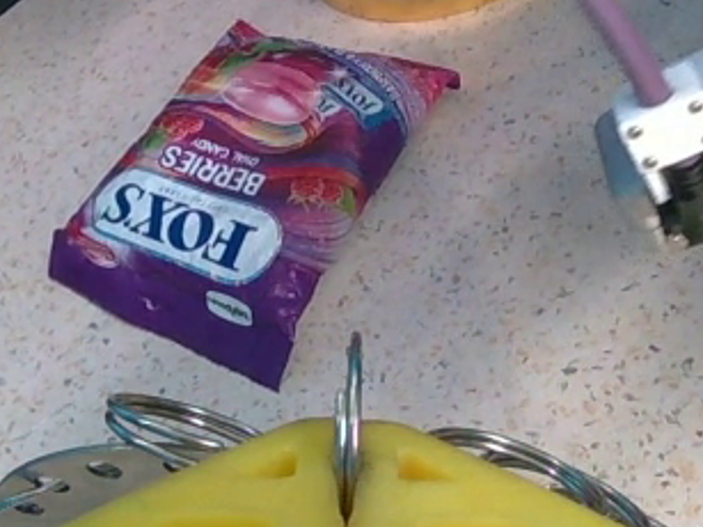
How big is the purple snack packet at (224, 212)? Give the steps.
True span ≈ 14.7 cm
Endpoints: (155, 330), (322, 46)
Span in the image = √((322 − 155)² + (330 − 46)²) = 329 px
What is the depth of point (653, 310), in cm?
31.4
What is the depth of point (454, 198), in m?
0.374
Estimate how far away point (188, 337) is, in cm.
36.1
